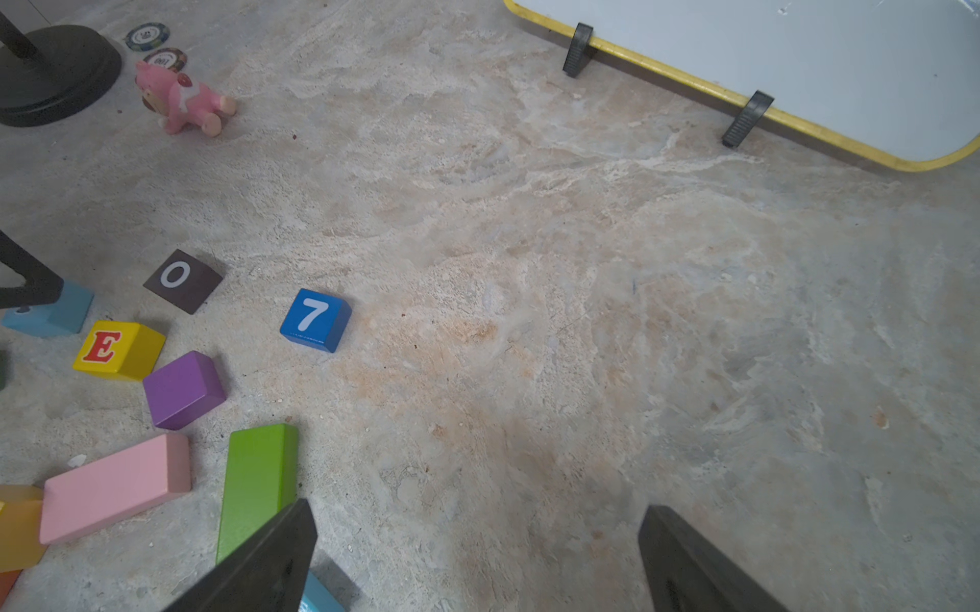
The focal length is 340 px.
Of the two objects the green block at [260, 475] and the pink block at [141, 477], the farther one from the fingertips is the pink block.
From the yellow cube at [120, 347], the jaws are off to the right as seen in the photo.
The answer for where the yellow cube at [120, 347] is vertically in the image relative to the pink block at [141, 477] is up.
